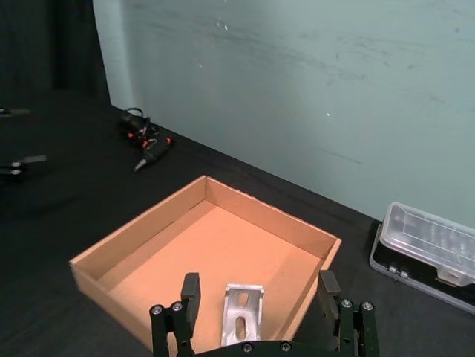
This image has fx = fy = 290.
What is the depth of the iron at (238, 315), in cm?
26.6
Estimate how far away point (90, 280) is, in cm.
25.8
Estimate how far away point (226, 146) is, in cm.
91.2
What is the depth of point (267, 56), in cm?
71.3
